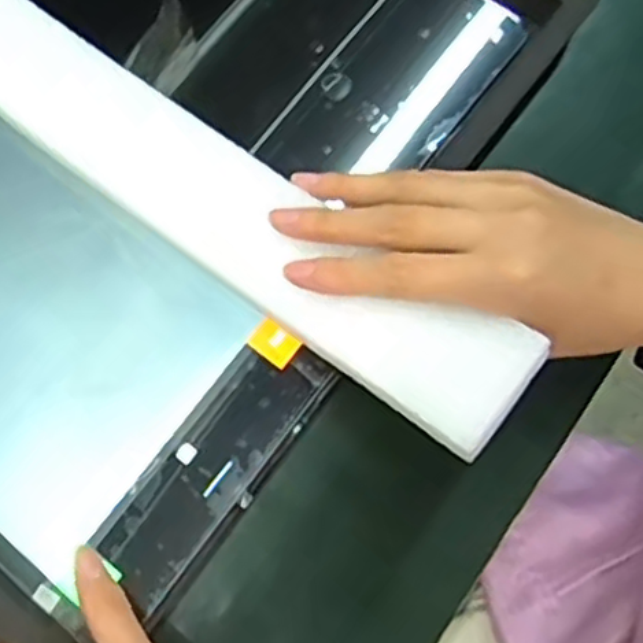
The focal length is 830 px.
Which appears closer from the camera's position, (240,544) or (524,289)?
(524,289)

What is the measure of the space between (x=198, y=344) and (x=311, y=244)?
0.241ft

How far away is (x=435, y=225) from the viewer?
0.334m

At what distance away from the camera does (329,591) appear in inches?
15.83

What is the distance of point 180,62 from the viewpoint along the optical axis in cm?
78.0

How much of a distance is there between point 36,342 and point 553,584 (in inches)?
12.59

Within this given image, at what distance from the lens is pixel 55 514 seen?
1.144 feet

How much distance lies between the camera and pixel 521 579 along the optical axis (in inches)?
20.12

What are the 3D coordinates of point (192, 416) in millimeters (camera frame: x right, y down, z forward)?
(-58, 41, 366)

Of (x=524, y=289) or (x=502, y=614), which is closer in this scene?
(x=524, y=289)

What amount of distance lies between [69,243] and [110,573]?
0.496ft

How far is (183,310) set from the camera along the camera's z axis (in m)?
0.377

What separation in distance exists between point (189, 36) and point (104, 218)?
1.399 feet

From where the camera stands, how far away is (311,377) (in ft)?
1.215

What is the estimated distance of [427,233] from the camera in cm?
33.3

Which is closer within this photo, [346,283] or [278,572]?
[346,283]

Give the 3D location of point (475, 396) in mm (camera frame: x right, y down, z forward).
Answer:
(56, 27, 325)

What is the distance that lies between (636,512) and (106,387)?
32.2cm

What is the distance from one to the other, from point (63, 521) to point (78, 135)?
17.2 centimetres

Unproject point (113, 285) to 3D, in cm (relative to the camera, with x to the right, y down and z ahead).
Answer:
(-9.9, -1.7, 38.1)

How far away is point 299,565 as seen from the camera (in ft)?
1.316

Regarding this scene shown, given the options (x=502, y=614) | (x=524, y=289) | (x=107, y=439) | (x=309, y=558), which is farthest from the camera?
(x=502, y=614)

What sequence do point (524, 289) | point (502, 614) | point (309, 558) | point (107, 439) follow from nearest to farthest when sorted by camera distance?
point (524, 289), point (107, 439), point (309, 558), point (502, 614)
